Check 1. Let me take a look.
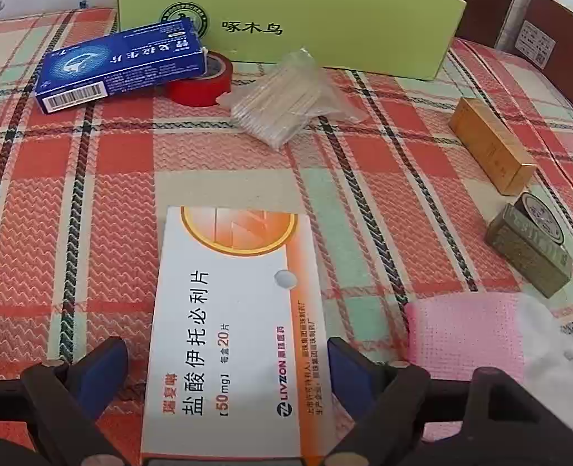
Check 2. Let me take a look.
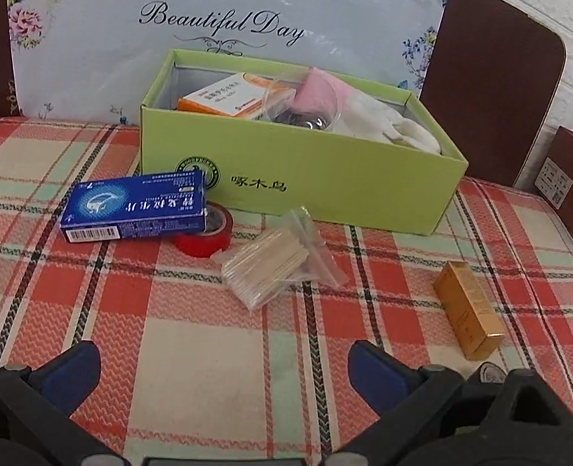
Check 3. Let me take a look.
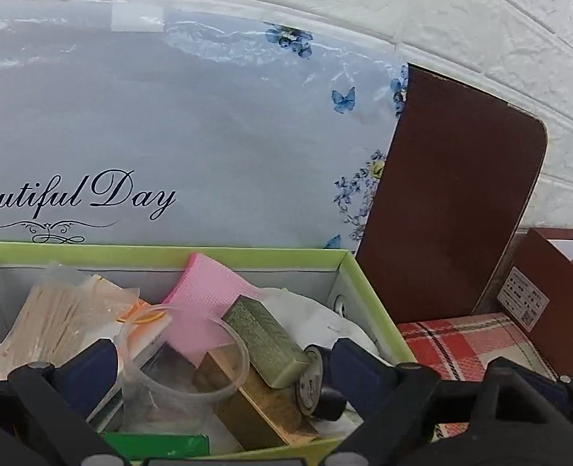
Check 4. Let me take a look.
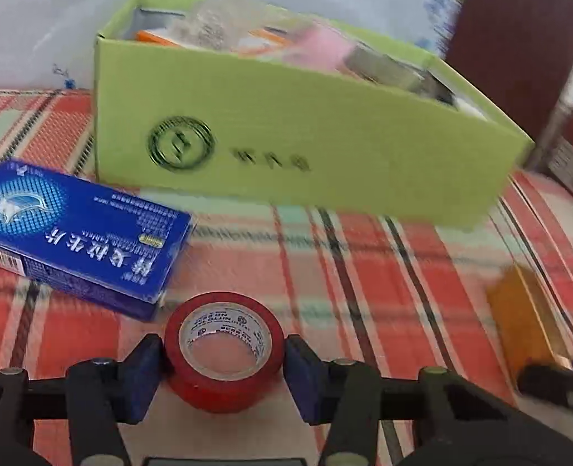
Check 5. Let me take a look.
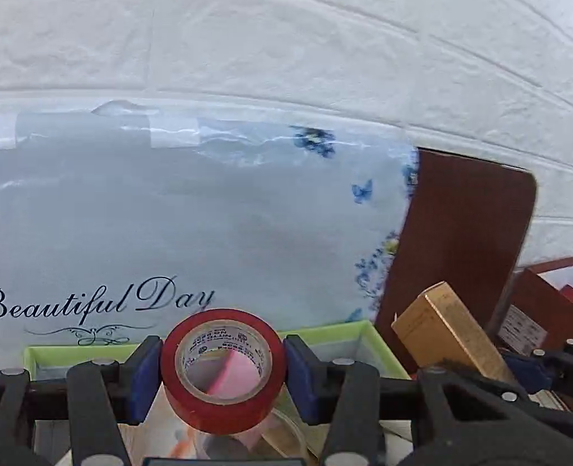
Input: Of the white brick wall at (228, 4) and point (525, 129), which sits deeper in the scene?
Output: point (525, 129)
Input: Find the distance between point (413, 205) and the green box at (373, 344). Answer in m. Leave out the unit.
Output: 0.121
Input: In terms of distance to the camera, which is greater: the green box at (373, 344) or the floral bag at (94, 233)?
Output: green box
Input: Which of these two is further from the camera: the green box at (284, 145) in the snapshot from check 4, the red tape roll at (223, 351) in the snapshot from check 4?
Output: green box
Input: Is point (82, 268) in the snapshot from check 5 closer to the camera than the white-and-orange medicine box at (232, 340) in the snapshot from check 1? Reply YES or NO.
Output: NO
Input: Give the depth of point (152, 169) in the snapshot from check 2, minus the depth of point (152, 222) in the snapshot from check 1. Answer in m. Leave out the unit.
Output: 0.127
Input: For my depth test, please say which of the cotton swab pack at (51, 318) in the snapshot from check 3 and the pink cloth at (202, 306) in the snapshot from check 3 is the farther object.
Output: pink cloth
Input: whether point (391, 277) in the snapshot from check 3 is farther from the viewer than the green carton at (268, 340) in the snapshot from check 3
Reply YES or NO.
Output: YES
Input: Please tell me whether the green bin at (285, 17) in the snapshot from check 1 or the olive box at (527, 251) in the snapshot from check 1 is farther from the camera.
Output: green bin
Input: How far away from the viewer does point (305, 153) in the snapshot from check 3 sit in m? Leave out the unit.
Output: 0.279
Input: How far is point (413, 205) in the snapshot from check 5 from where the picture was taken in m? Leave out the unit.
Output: 0.328
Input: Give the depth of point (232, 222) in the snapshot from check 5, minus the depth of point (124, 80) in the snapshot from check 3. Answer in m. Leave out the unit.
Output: 0.053
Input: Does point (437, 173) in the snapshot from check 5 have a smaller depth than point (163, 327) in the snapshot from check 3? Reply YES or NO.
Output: NO
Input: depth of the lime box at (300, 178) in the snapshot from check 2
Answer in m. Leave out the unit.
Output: 0.339
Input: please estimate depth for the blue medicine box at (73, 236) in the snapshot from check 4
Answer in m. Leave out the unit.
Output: 0.163
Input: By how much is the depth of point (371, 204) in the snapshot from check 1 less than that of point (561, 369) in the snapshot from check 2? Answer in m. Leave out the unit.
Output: 0.073
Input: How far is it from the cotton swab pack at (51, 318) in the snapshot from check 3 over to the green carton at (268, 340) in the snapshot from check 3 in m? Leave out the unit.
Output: 0.125
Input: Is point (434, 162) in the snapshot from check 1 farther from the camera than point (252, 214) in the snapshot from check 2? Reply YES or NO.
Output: NO
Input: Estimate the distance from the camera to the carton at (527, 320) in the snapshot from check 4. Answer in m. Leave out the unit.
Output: 0.214
